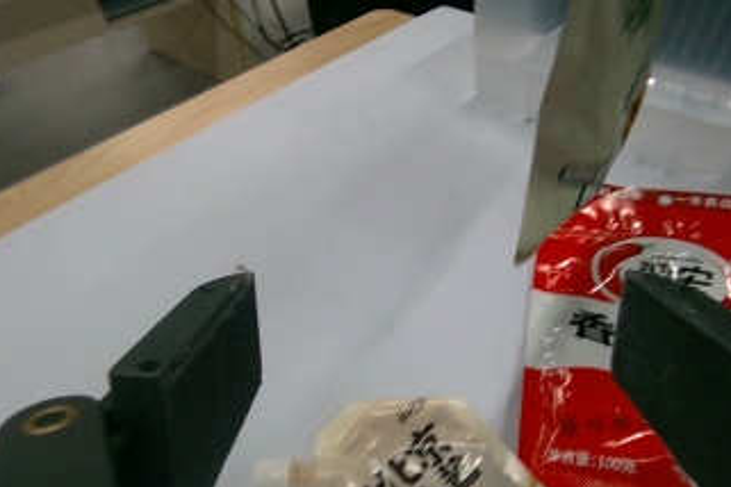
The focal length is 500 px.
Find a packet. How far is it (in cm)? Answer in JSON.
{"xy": [413, 479], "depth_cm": 21.7}
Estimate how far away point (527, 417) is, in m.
0.237
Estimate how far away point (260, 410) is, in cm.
25.3
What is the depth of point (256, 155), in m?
0.400
